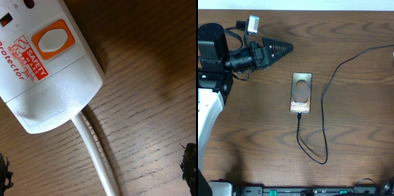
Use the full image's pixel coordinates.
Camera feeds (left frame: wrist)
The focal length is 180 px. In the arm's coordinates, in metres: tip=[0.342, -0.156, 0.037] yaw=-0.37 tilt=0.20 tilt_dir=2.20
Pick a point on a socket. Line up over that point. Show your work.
Socket: at (44, 92)
Spot straight below the gripper: (99, 122)
Offset right in the picture ≈ -0.031 m
Offset up in the picture ≈ 0.031 m
Picture right, in the arm's axes = (cos(yaw), sin(yaw)) = (cos(-0.37), sin(-0.37)) = (0.932, -0.362)
Picture up, in the arm's axes = (-sin(yaw), cos(yaw)) = (0.362, 0.932)
Move = offset right × picture right + offset up × picture up = -0.031 × (0.932, -0.362) + 0.031 × (0.362, 0.932) = (-0.018, 0.040) m
Goal = tip + move = (0.342, -0.156) + (-0.018, 0.040) = (0.324, -0.116) m
Length of the move = √((-0.018)² + 0.040²) = 0.044 m
Lined up before moving (within 0.02 m)? 0.044 ≥ 0.02, so no
